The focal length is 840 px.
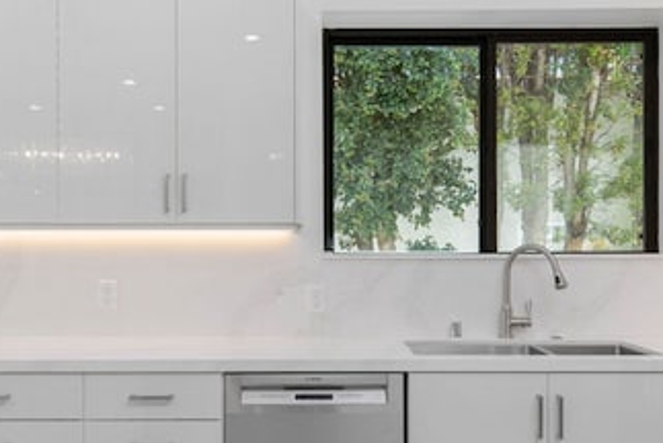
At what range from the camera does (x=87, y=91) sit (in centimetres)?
304

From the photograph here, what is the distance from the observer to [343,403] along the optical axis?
2726 millimetres

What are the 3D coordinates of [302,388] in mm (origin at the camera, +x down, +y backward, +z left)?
(556, -2747, 96)

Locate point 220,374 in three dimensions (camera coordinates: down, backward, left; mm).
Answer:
(508, -2745, 368)

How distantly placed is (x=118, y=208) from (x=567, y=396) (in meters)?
1.70

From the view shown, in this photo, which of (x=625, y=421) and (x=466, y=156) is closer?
(x=625, y=421)

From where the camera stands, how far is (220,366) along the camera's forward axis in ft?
8.99

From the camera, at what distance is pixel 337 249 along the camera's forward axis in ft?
11.5

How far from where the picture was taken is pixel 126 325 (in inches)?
132

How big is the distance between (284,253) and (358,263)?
0.99 ft

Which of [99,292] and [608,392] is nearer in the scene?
[608,392]

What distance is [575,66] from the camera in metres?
3.59

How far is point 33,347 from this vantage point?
9.99 ft

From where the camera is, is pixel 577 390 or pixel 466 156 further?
pixel 466 156

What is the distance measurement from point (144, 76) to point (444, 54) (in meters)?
1.29

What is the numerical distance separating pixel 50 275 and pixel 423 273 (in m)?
1.51

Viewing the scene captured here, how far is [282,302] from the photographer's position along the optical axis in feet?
11.0

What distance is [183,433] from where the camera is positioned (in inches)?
107

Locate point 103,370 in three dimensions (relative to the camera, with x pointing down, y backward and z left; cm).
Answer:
(49, -273, 76)

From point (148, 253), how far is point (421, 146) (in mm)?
1219
